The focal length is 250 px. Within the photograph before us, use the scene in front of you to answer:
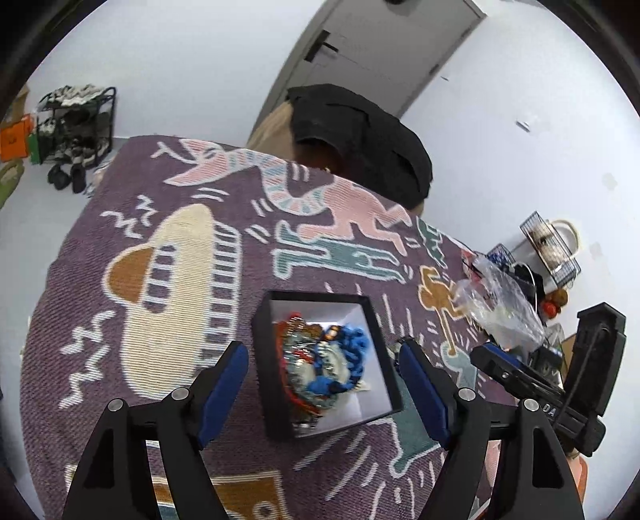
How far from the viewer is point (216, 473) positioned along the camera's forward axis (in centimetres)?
13.1

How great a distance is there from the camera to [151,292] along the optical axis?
18.7 cm

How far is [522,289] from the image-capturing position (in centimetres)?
46.1

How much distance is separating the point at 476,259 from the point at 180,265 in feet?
1.849

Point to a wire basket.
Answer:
(548, 248)

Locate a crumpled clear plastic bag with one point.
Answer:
[496,304]

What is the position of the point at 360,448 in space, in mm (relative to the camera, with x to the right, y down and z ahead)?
(37, 166, 198)

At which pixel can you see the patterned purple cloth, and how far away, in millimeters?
(168, 192), 257 millimeters

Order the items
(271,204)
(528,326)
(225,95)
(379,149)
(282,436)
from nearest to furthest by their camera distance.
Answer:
(282,436) < (271,204) < (528,326) < (379,149) < (225,95)

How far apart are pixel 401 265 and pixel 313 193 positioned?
0.643ft

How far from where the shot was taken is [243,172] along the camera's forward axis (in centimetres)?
33.9

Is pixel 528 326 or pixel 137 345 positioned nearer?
pixel 137 345

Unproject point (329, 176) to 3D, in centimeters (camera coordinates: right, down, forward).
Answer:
(1.2, -17.5, 39.7)

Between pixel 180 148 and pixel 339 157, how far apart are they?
1.313 ft

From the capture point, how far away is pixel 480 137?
90.3cm

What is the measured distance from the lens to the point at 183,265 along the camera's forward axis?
0.219 meters

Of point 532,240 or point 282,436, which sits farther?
point 532,240

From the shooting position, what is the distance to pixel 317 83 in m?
1.155

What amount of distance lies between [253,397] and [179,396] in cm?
13.1

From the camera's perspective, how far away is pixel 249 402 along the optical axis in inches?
7.12
